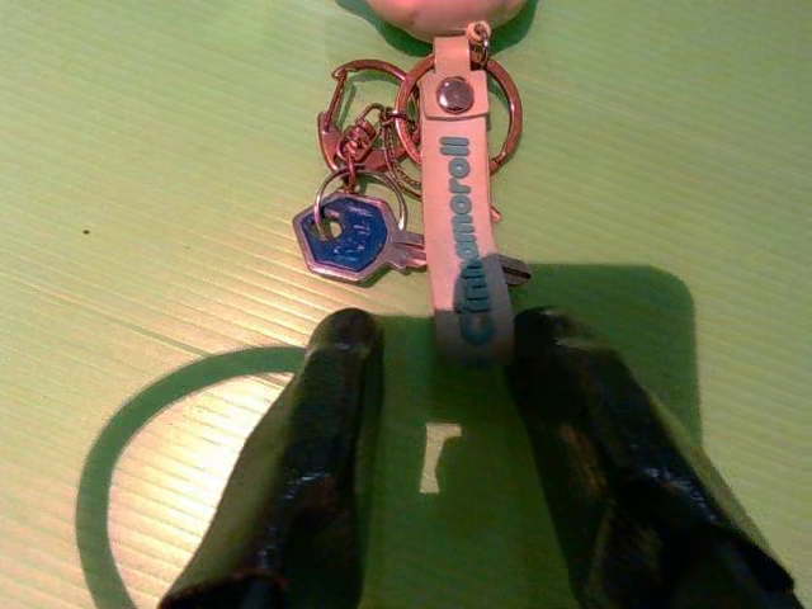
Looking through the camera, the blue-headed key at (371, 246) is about 4.2 in away.
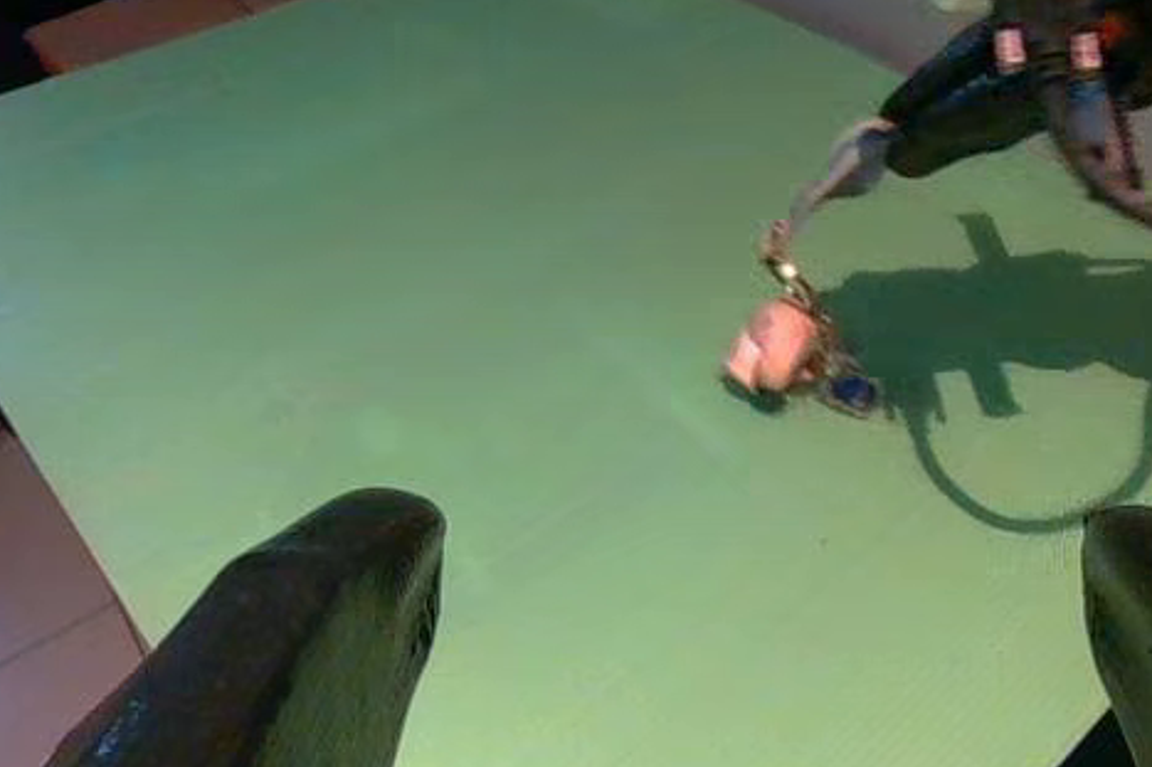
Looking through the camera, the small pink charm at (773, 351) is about 14.5 in away.
